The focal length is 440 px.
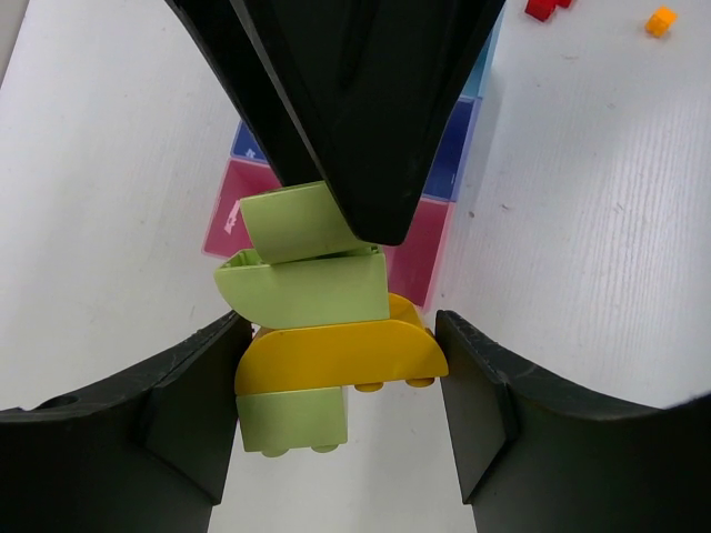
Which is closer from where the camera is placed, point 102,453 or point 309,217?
point 102,453

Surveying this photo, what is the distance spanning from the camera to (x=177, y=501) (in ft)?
0.293

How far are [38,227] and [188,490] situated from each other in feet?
1.412

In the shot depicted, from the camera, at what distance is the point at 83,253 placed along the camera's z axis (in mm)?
405

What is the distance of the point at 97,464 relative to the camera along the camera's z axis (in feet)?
0.206

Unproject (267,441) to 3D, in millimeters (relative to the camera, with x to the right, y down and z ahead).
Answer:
(-28, 52, 132)

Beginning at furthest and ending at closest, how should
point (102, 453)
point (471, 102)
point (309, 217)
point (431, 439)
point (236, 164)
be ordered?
point (431, 439)
point (236, 164)
point (471, 102)
point (309, 217)
point (102, 453)

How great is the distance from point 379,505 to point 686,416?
0.346 metres

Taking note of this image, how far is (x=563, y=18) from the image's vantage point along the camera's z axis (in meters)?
0.366

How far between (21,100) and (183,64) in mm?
176

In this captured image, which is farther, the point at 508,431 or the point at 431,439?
the point at 431,439

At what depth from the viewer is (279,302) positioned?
12.3 centimetres

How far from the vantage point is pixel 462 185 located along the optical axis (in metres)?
0.362

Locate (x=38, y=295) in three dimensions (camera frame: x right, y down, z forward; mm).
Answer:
(-303, 22, 406)

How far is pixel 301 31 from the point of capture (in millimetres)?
77

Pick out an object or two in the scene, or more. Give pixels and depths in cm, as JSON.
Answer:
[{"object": "yellow brick", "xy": [333, 355], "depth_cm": 12.6}]

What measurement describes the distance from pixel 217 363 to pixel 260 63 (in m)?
0.089

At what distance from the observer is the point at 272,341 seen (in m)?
0.125
